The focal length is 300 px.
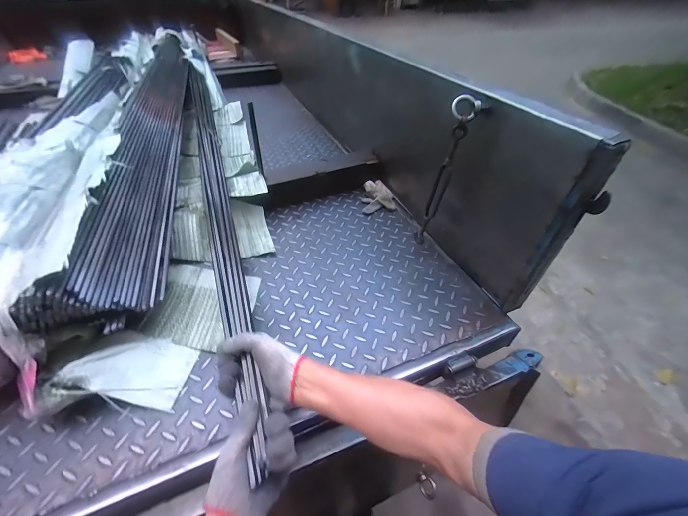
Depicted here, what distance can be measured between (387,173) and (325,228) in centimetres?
32.7

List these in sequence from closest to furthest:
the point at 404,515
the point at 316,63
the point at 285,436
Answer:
the point at 285,436 → the point at 404,515 → the point at 316,63

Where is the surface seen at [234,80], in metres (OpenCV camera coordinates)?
(-0.703, -1.146, 1.947)

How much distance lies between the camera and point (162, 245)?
0.69 metres

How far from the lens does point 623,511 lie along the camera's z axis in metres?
0.19

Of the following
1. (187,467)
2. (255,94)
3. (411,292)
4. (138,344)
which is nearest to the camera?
(187,467)

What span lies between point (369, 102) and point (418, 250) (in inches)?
21.22

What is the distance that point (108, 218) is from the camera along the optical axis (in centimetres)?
63.0

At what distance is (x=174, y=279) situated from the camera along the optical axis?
28.70 inches

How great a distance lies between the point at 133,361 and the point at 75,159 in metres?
0.62

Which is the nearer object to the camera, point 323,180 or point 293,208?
point 293,208

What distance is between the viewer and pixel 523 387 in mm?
585

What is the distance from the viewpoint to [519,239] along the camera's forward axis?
23.07 inches

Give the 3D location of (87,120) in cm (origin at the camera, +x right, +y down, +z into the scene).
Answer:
(-80.7, -43.1, 94.7)

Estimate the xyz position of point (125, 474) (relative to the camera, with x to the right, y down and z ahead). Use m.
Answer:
(-0.328, 0.326, 0.453)

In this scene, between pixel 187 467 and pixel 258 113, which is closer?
pixel 187 467

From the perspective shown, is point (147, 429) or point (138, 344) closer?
point (147, 429)

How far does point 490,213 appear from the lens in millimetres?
628

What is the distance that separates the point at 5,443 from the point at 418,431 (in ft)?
2.12

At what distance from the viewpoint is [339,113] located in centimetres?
120.4

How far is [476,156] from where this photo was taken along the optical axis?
596 millimetres

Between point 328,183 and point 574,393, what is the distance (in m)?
2.09

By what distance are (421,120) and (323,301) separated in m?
0.54
